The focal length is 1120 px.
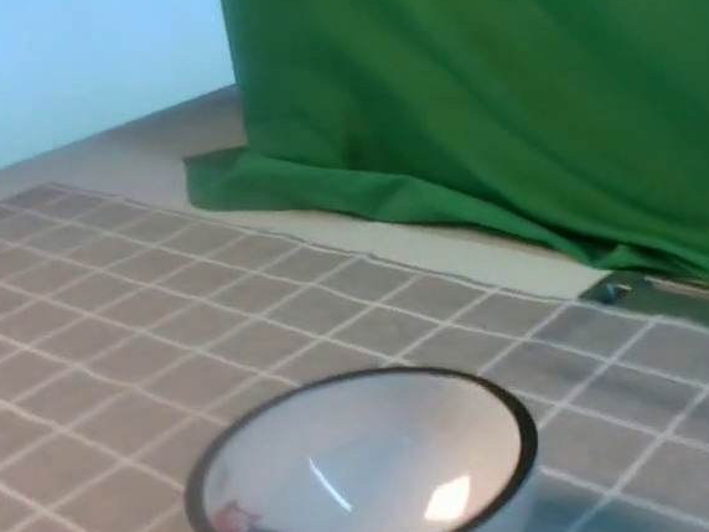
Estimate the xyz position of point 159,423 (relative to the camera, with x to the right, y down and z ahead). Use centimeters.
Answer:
(-8.6, 7.0, 52.2)

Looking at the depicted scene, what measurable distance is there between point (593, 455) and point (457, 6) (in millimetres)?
285

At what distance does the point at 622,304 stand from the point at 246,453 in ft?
0.731

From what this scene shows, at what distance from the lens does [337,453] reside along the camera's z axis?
1.340 feet

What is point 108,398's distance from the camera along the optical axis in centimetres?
55.1

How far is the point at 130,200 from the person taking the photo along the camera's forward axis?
2.629 ft

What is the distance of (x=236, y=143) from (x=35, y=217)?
156 mm

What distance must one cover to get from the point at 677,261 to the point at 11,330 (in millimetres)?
361

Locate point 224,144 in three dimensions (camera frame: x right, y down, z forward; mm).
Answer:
(-98, -94, 878)

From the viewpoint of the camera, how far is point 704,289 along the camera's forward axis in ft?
1.747

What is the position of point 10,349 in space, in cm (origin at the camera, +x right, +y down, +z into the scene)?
(-17.9, 4.3, 62.1)

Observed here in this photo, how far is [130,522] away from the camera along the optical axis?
0.456 m

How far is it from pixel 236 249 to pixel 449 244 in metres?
0.134

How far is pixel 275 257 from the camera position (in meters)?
0.668

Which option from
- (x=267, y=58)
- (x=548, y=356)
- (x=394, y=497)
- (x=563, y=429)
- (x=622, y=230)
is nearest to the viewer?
(x=394, y=497)

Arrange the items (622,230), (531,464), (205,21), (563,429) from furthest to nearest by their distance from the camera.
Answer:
1. (205,21)
2. (622,230)
3. (563,429)
4. (531,464)

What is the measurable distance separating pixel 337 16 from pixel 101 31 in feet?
2.056

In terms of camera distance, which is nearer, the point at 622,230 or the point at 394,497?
the point at 394,497

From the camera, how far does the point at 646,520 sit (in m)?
0.391

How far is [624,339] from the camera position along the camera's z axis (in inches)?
19.92

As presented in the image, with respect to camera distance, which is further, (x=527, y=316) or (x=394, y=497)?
(x=527, y=316)

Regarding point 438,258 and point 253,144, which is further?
point 253,144

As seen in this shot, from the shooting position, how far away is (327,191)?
0.710m
